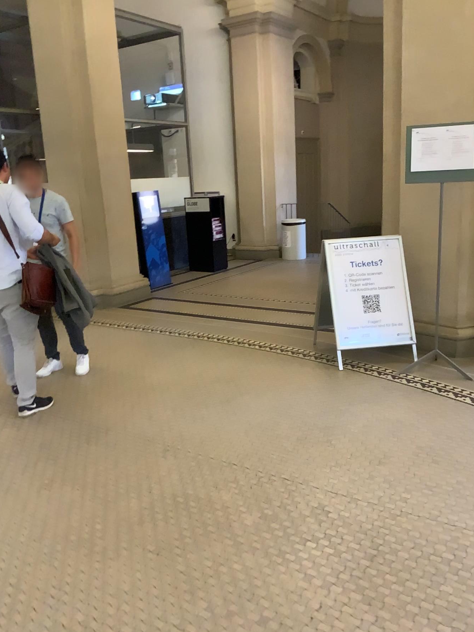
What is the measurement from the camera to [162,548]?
8.04 ft

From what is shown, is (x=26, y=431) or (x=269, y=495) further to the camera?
(x=26, y=431)

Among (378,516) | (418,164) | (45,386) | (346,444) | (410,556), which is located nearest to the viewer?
(410,556)

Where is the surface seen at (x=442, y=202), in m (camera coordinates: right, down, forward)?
(1.65, -0.91, 4.54)

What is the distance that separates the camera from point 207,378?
4.45m

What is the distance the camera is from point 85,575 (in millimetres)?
2303

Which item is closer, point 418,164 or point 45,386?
point 418,164

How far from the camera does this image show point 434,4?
418 centimetres

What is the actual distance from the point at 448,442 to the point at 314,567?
4.35ft

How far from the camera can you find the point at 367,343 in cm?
452

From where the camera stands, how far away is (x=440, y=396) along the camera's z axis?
3881mm

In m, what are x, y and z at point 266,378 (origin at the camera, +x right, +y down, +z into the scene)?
(0.23, 0.48, 4.40)

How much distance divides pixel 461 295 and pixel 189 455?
253cm

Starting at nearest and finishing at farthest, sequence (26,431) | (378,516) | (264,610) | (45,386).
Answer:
(264,610) → (378,516) → (26,431) → (45,386)

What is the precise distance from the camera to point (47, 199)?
392 cm

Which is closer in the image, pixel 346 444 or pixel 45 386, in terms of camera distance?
pixel 346 444

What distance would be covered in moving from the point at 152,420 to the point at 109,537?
48.2 inches

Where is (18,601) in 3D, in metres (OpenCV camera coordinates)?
(-0.83, 1.09, 2.18)

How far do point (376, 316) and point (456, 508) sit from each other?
2.19 metres

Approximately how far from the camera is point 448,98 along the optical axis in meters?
4.30

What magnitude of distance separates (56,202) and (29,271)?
0.59 meters

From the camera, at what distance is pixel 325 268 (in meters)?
4.82

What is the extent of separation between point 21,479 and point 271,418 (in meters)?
1.53
